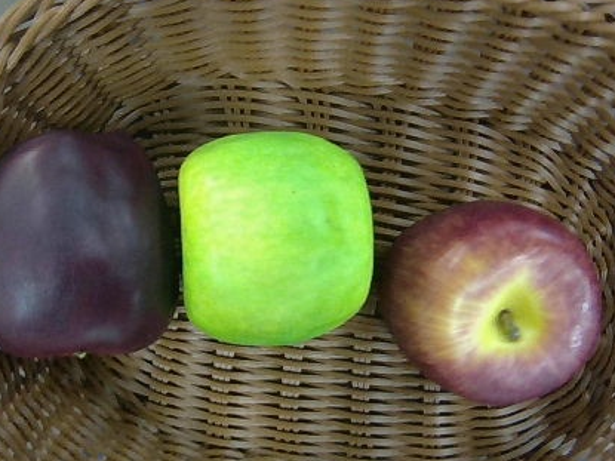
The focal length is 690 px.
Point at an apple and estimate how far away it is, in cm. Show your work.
Location: (488, 288)
Edges: (400, 348), (587, 254)
Size in the image = √((587 − 400)² + (348 − 254)²) = 209 px
Real size ≈ 7.4 cm
Distance from the camera = focal length × real size ÷ size in the image = 690 × 7.4 ÷ 209 = 24.4 cm
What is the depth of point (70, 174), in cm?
23.8
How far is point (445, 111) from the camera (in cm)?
30.5
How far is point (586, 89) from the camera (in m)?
0.280
